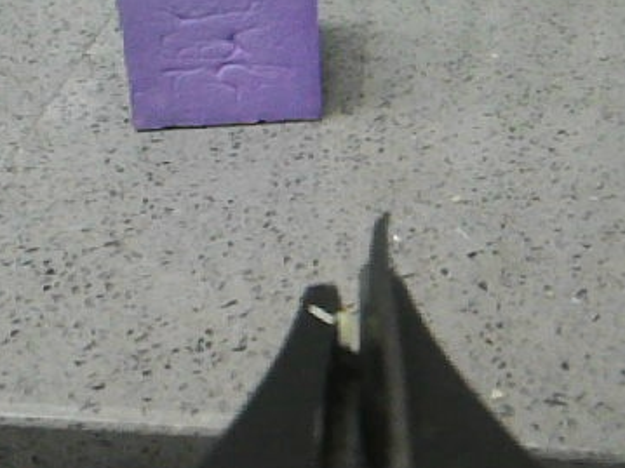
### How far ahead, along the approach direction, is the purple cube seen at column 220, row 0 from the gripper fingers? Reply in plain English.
The gripper's remaining advance to be level with the purple cube seen at column 220, row 0 is 5.8 inches.

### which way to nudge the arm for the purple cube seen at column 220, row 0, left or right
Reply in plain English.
Compared with the jaws, the purple cube seen at column 220, row 0 is off to the left.

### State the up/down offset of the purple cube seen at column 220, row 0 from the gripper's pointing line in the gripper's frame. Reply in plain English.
To line the gripper up with the purple cube seen at column 220, row 0 in its own frame, it must move 0.5 inches up.

